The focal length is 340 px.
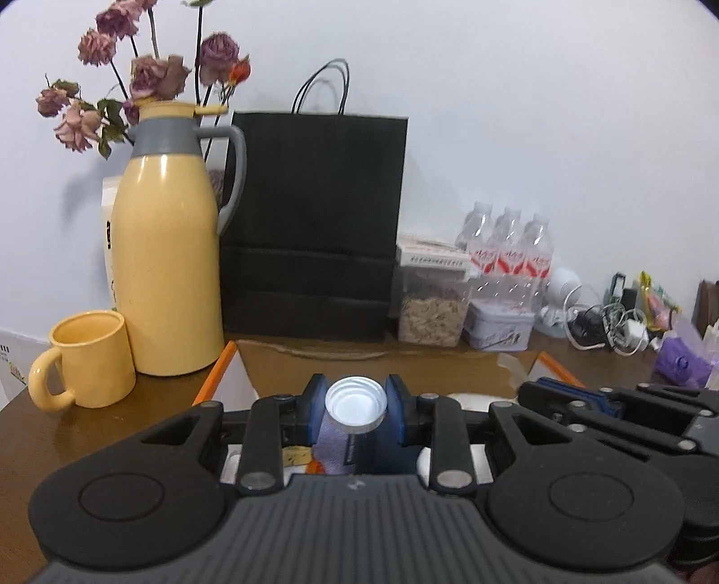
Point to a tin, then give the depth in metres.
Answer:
(499, 330), 0.484 metres

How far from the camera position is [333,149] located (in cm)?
42.1

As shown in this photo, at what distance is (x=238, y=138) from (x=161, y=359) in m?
0.260

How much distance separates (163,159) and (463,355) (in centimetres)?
37.3

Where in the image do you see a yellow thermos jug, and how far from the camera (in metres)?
(169, 265), 0.312 metres

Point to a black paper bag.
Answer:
[315,225]

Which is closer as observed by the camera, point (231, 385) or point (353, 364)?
point (231, 385)

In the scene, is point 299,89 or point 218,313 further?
point 299,89

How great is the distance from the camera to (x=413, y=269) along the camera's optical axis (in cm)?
44.5

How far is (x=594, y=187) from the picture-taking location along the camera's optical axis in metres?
0.552

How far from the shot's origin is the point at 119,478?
49 millimetres

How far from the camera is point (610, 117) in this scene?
1.640 feet

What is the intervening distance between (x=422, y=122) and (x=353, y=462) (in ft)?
1.726

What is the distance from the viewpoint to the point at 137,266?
0.298 metres

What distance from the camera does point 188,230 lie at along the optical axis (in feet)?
1.041

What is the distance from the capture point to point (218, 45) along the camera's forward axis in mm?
295

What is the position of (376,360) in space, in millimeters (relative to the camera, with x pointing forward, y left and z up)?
(315, -18, -58)

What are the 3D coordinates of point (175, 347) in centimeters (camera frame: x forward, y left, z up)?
(33.4, 20.4, -5.3)

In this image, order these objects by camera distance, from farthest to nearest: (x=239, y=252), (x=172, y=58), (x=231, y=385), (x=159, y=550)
(x=239, y=252)
(x=172, y=58)
(x=231, y=385)
(x=159, y=550)

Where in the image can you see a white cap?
(356, 404)

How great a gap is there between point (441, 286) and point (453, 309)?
0.129ft

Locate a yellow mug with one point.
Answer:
(86,360)

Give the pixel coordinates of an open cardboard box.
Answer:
(373,369)
